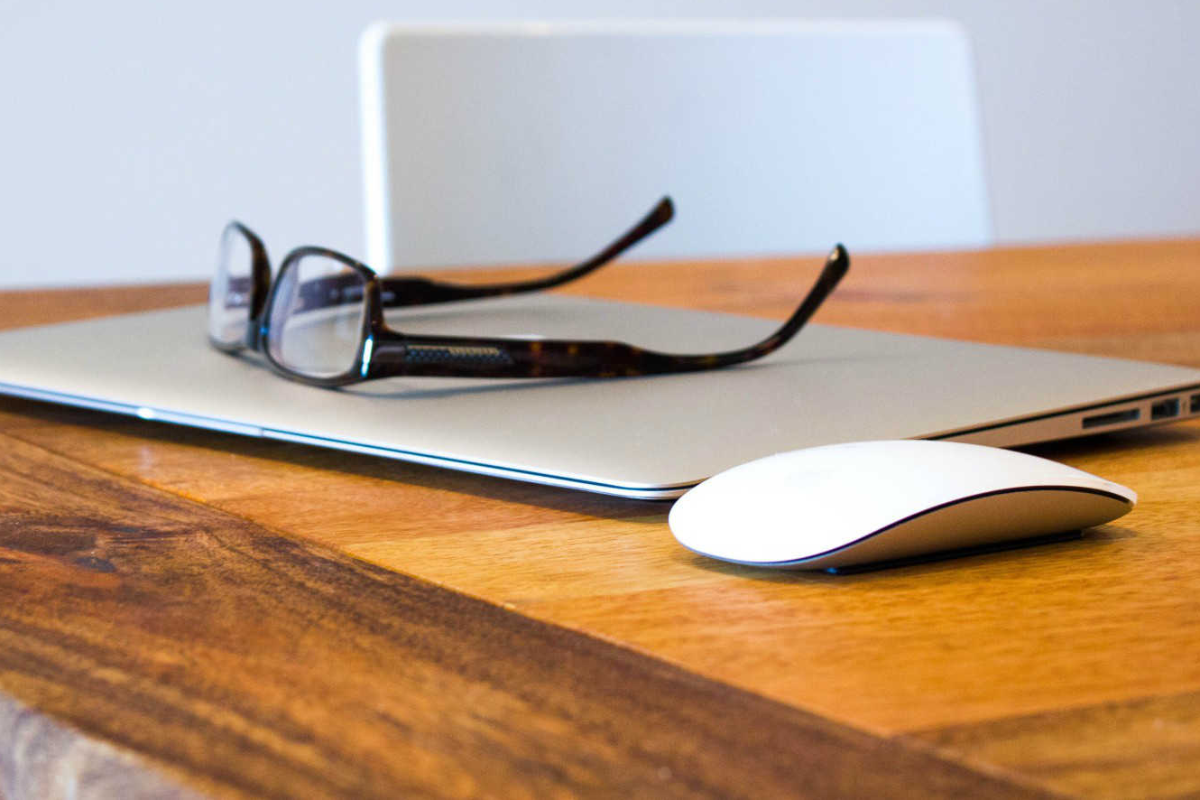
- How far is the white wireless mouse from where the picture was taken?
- 52cm.
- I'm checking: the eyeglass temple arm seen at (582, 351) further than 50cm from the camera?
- Yes.
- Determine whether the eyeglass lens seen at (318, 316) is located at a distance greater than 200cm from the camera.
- No.
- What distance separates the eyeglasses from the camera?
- 65cm.
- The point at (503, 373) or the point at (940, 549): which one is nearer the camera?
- The point at (940, 549).
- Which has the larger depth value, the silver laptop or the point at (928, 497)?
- The silver laptop.
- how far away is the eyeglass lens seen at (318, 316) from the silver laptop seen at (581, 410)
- 10cm.
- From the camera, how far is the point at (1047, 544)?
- 55cm.
